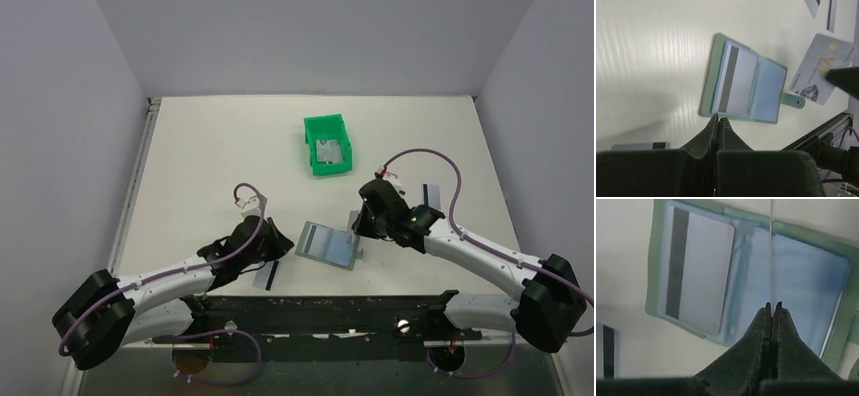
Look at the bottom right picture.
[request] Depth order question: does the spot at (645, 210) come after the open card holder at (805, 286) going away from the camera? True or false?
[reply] True
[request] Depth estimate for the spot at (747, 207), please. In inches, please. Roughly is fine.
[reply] 9 inches
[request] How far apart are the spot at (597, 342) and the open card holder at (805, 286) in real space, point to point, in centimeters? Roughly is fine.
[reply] 21 centimeters
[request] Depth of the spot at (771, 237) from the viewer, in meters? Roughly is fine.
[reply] 0.22 meters
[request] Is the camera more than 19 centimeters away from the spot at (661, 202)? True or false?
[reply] True
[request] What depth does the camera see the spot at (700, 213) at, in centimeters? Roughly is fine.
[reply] 24 centimeters
